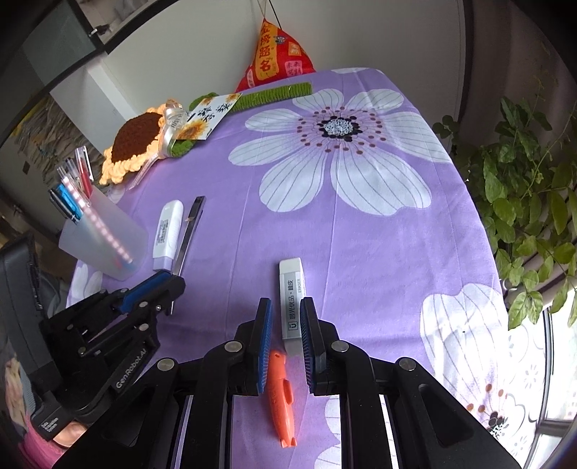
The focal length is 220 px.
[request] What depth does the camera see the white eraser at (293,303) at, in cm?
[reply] 13.7
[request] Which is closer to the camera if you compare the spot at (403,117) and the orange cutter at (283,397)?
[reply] orange cutter at (283,397)
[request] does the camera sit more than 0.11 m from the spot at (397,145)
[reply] Yes.
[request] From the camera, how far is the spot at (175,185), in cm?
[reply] 26.0
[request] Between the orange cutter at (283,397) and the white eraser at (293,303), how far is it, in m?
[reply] 0.061
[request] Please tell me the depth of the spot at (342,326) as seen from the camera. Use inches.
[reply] 5.1
